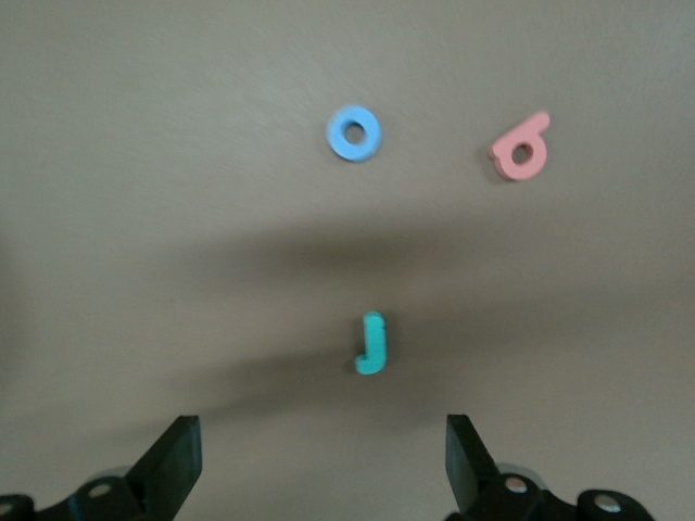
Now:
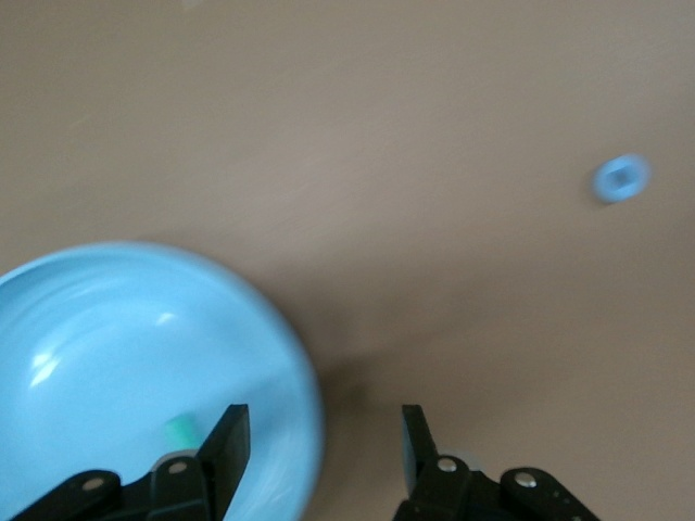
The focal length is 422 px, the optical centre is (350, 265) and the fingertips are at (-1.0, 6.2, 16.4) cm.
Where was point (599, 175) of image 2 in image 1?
[332, 122]
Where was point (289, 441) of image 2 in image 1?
out of view
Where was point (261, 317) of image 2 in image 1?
out of view
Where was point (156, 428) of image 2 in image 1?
out of view
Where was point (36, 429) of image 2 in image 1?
out of view
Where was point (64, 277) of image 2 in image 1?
out of view
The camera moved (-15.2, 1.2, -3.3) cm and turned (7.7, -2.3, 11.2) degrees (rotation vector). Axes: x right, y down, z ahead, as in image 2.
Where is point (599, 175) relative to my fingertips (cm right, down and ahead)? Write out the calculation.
Match in image 1: (332, 122)
Lens distortion: small
Corrected for the turn = (332, 122) rotated by (-7.7, 2.3, -11.2) degrees = (328, 187)
Parallax in x = 328 − 599 = -271 px
Pixels from centre = 328 − 350 = -22 px
Depth = (focal length × move right − pixels from centre × move ahead) / parallax = (422 × (-15.2) − (-22) × (-3.3)) / (-271) = (-6414.4 − 72.6) / (-271) = -6487 / (-271) = 23.9 cm
Right of the camera ≈ 14.3 cm
Down from the camera ≈ -5.1 cm
Offset = (right, down, depth) − fingertips = (14.3, -5.1, 23.9) − (-1.0, 6.2, 16.4) = (15.3, -11.3, 7.5) cm
Between the fingers? no
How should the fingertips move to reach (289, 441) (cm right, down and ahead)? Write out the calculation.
Match in image 1: out of view, so can't triangulate
Depth ≈ 22.5 cm
Right of the camera = (x − centre x) × depth / focal length = (289 − 350) × 22.5 / 422 = -3.3 cm
Down from the camera = (y − centre y) × depth / focal length = (441 − 265) × 22.5 / 422 = 9.4 cm
Offset = (right, down, depth) − fingertips = (-3.3, 9.4, 22.5) − (-1.0, 6.2, 16.4) = (-2.3, 3.2, 6.1) cm
Between the fingers? no
